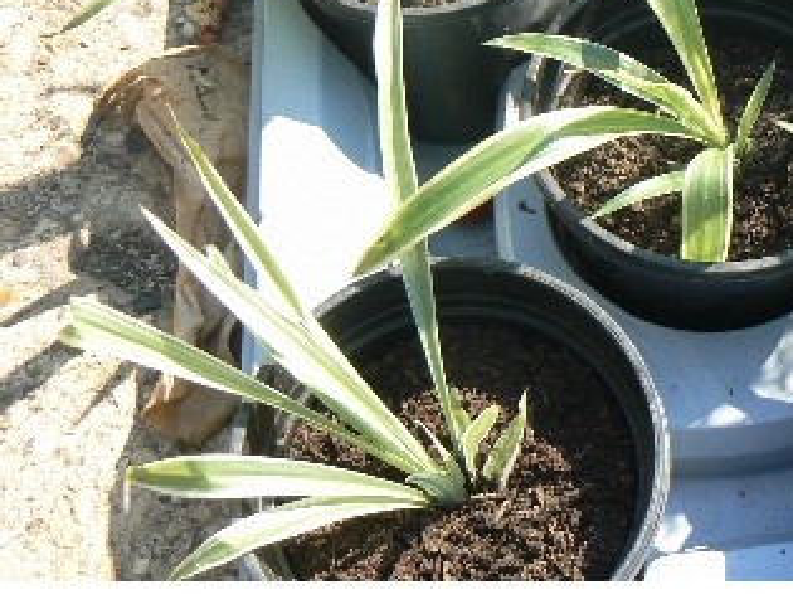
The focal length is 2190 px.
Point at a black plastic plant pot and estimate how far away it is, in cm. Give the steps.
Position in the image: (489, 305)
Endpoints: (263, 371), (655, 391)
Apparent size = √((655 − 263)² + (391 − 371)²) = 393 px
Physical size ≈ 12.9 cm
Depth = focal length × physical size ÷ apparent size = 2190 × 12.9 ÷ 393 = 71.9 cm
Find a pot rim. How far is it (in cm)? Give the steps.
Position in the image: (597, 315)
Endpoints: (315, 310), (668, 431)
Apparent size = √((668 − 315)² + (431 − 310)²) = 373 px
Physical size ≈ 11.6 cm
Depth = focal length × physical size ÷ apparent size = 2190 × 11.6 ÷ 373 = 68.1 cm
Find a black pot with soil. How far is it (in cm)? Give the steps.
Position in the image: (562, 451)
Endpoints: (235, 446), (663, 426)
Apparent size = √((663 − 235)² + (446 − 426)²) = 428 px
Physical size ≈ 13.8 cm
Depth = focal length × physical size ÷ apparent size = 2190 × 13.8 ÷ 428 = 70.6 cm
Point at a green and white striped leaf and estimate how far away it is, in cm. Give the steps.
Position in the image: (504, 169)
Endpoints: (356, 268), (650, 112)
Apparent size = √((650 − 356)² + (268 − 112)²) = 333 px
Physical size ≈ 10.2 cm
Depth = focal length × physical size ÷ apparent size = 2190 × 10.2 ÷ 333 = 67.1 cm
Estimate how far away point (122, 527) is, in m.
0.850
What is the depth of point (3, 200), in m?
0.943
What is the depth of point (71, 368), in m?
0.894
